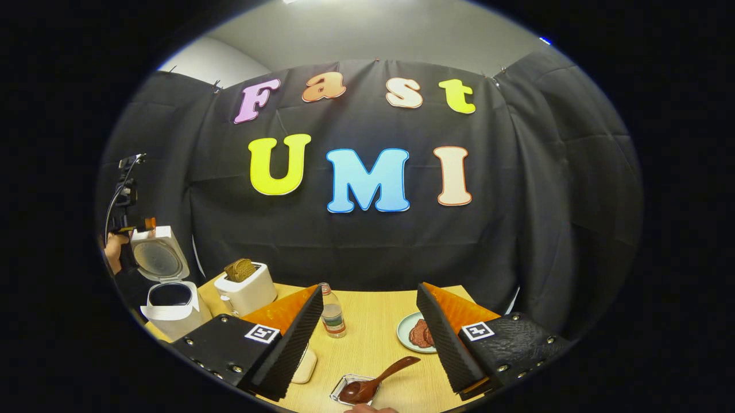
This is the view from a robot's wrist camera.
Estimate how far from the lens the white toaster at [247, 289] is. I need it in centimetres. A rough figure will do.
41 cm
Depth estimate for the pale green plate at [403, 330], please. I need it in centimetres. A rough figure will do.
42 cm
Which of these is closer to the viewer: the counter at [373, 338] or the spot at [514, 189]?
the counter at [373, 338]
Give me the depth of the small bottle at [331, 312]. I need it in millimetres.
380 mm
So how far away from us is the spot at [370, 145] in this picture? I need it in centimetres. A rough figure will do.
74 cm
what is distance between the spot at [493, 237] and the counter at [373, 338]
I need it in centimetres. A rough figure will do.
70 cm
